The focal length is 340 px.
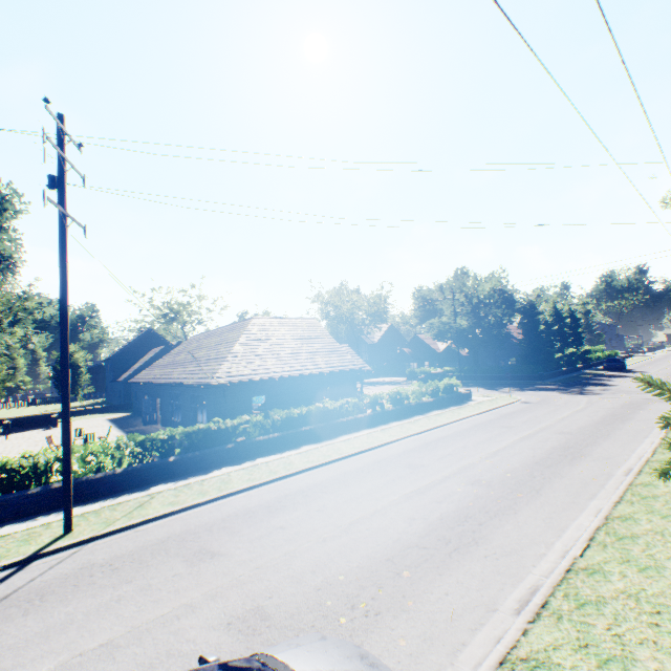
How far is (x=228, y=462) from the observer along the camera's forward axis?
48.2 feet

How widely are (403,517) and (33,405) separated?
233 feet

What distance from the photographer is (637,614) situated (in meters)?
5.09

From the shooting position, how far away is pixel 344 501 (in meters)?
10.1

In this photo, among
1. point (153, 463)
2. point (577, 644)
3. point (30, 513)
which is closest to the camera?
point (577, 644)

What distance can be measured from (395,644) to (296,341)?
65.8 ft

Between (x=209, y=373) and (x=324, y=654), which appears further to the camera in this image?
(x=209, y=373)

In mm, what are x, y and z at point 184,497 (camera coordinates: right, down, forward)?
(-5013, 5360, 11102)

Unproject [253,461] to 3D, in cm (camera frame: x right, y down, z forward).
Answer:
(-358, 550, 1461)

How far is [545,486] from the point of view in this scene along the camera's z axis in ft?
33.2

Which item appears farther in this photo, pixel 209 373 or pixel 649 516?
pixel 209 373

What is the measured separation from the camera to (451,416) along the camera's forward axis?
21234 mm

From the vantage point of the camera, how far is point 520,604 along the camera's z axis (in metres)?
5.62

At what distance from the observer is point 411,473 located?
12.1 meters

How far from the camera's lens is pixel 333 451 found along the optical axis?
15305 millimetres

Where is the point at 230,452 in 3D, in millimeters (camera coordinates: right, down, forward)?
(-4672, 5183, 14875)

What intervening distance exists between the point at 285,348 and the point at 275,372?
3.07 metres

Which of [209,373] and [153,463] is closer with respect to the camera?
[153,463]

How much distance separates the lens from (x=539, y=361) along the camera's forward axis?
4003 cm

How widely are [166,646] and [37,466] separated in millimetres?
9567

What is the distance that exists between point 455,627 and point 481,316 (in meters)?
46.1

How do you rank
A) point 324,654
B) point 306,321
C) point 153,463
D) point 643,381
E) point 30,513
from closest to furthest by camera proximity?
point 643,381, point 324,654, point 30,513, point 153,463, point 306,321

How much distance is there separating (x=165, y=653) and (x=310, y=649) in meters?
2.97
